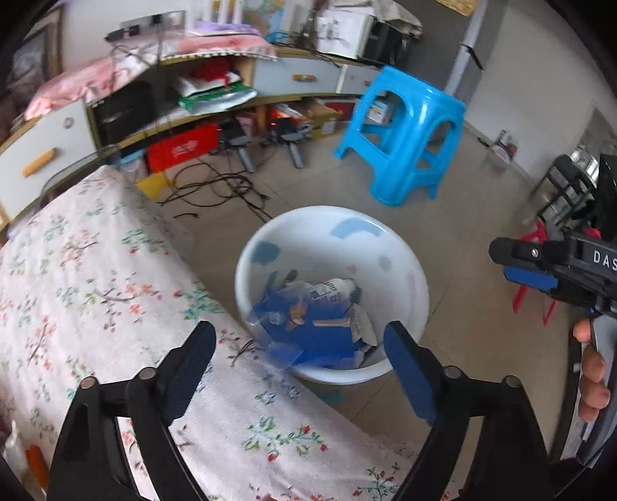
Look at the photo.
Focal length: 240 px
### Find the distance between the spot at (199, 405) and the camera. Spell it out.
One hundred thirty-one millimetres

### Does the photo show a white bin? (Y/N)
Y

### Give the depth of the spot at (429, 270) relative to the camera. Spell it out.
Seven hundred twelve millimetres

